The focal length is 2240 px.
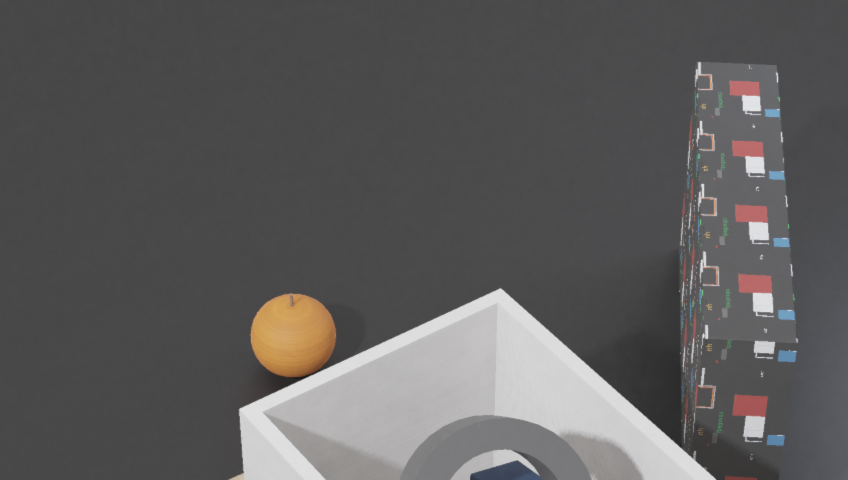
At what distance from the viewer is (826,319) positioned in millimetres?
1699

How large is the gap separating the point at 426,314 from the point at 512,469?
34.9 centimetres

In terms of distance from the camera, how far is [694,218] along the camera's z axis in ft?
5.163

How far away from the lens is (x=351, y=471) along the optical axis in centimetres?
145.7

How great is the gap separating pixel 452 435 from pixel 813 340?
47.6 cm

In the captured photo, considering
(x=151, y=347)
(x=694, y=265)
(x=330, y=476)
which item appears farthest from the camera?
(x=151, y=347)

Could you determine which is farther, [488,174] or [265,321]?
[488,174]

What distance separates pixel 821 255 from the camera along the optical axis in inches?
69.25

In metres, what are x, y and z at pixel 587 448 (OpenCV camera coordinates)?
(0.104, 0.133, 1.425)

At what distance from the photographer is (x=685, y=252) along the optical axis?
1.669 metres

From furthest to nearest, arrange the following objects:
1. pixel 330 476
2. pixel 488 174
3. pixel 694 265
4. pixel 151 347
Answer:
pixel 488 174, pixel 151 347, pixel 694 265, pixel 330 476

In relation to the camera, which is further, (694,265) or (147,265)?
(147,265)

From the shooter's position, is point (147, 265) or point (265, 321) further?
point (147, 265)

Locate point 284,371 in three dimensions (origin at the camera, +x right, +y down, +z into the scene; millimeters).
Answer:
(-101, 96, 1625)

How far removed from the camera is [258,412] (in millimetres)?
1374

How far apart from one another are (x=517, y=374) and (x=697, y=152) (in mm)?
227

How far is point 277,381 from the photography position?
164.6 cm

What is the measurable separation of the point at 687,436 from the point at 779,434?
85 millimetres

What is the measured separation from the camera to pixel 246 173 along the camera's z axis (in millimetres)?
1843

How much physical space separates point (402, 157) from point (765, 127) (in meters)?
0.376

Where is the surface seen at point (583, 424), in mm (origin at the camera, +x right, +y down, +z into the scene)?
(101, 117, 1418)

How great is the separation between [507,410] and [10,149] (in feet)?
1.896

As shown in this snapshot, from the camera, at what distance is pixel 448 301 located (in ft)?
5.631
